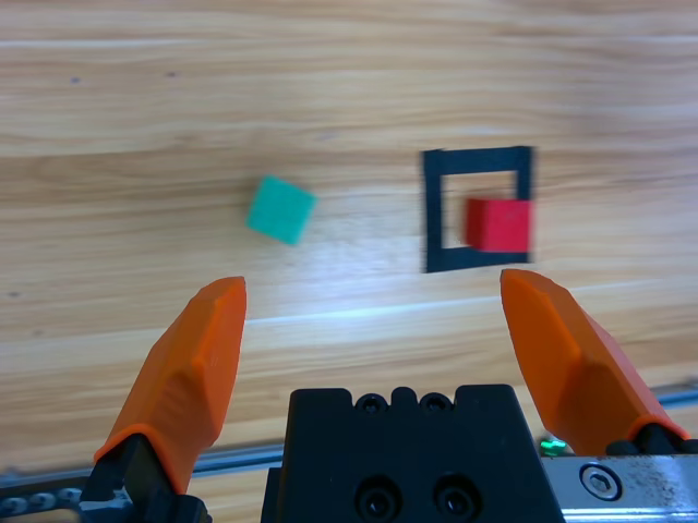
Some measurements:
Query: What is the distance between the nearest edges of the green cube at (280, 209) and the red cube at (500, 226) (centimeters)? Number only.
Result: 12.8
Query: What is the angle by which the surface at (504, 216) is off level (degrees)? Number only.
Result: 1
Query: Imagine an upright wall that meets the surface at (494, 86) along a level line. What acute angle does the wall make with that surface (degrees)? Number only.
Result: 90
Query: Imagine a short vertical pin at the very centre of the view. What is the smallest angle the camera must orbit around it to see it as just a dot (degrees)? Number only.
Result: 13
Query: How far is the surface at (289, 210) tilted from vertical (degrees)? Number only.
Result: 89
